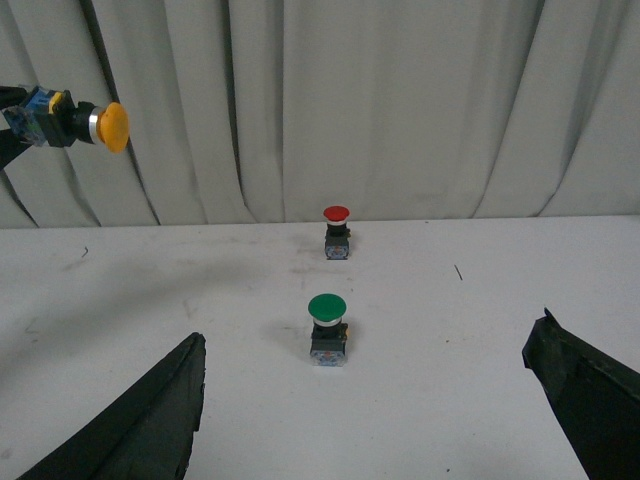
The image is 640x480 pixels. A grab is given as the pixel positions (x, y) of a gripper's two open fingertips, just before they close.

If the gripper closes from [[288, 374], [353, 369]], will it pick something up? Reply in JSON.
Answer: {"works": false, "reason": "misses"}

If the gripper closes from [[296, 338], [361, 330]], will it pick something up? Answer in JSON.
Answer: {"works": true}

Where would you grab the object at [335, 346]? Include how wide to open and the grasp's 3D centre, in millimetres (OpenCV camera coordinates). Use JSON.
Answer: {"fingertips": [[300, 325], [356, 330]], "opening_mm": 58, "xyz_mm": [8, 86, 411]}

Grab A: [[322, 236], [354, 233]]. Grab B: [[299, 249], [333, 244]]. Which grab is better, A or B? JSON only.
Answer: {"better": "A", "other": "misses"}

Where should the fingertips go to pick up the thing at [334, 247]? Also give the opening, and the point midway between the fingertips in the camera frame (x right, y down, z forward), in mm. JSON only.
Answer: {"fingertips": [[317, 231], [355, 230]], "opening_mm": 57, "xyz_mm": [23, -21, 590]}

